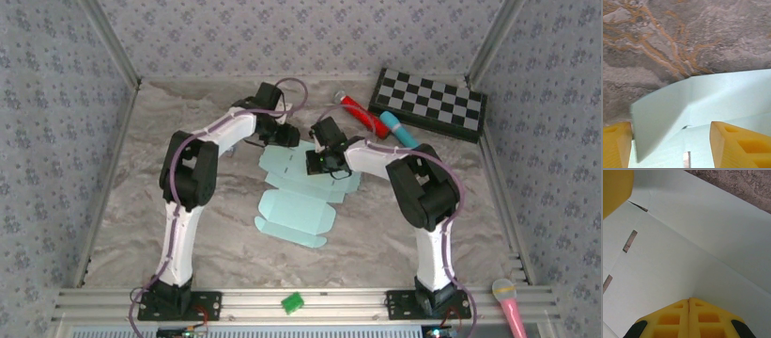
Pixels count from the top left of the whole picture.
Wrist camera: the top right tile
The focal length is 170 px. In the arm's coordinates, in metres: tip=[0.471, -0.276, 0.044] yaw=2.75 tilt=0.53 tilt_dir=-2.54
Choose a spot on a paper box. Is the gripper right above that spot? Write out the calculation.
Paper box: at (735, 94)
Spot straight below the gripper: (662, 121)
Offset right in the picture ≈ 0.058 m
Offset up in the picture ≈ 0.013 m
Picture right, in the arm's axes = (cos(yaw), sin(yaw)) = (cos(2.75), sin(2.75)) = (-0.924, 0.382)
Picture up, in the arm's axes = (-sin(yaw), cos(yaw)) = (-0.382, -0.924)
Move = offset right · picture right + offset up · picture up = 0.058 · (-0.924, 0.382) + 0.013 · (-0.382, -0.924) = (-0.059, 0.010) m
Target = tip + move = (0.471, -0.276) + (-0.059, 0.010) = (0.412, -0.266) m
Distance to move = √((-0.059)² + 0.010²) = 0.060 m
Lined up (within 0.02 m)? 0.060 ≥ 0.02, so no
